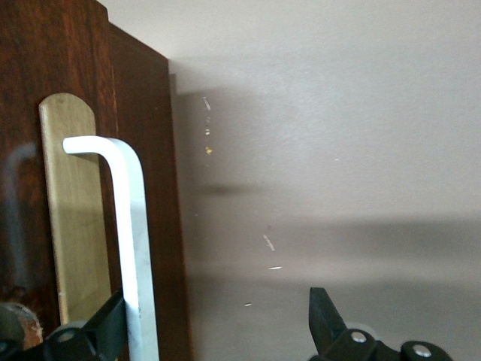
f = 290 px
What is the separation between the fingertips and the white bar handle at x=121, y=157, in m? 0.093 meters
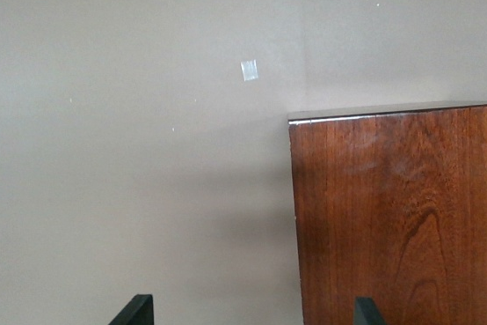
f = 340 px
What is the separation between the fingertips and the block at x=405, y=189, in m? 0.276 meters
